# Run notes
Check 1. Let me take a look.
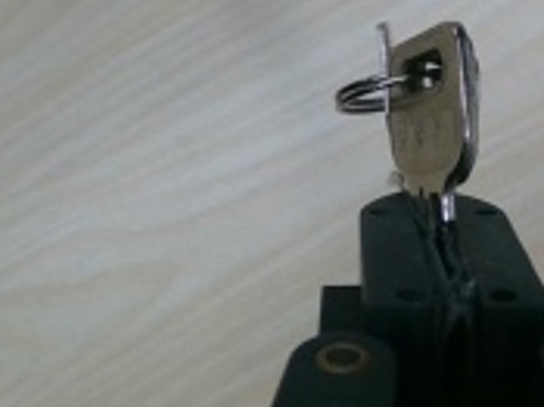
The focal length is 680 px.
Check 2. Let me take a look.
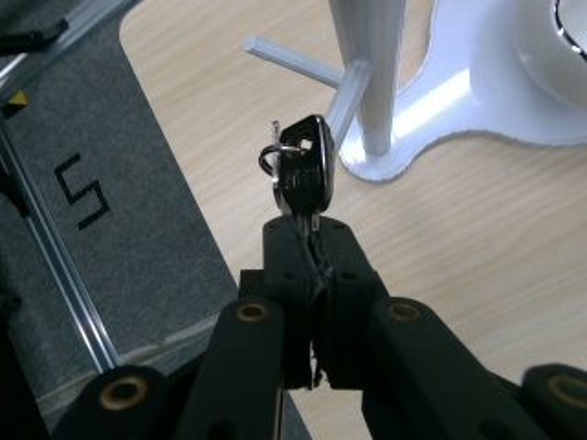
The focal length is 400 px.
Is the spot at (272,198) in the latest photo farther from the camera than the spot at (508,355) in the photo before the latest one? yes
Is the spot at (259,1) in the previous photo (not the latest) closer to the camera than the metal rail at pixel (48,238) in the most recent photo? yes
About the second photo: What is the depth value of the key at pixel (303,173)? 110mm
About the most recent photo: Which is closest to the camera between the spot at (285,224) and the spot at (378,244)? the spot at (285,224)
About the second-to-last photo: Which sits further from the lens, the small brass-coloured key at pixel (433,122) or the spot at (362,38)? the spot at (362,38)
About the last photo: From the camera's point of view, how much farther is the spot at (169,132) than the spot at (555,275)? 60mm
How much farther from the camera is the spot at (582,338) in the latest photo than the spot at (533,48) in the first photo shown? 55mm
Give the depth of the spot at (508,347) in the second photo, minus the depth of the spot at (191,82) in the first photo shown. 43mm
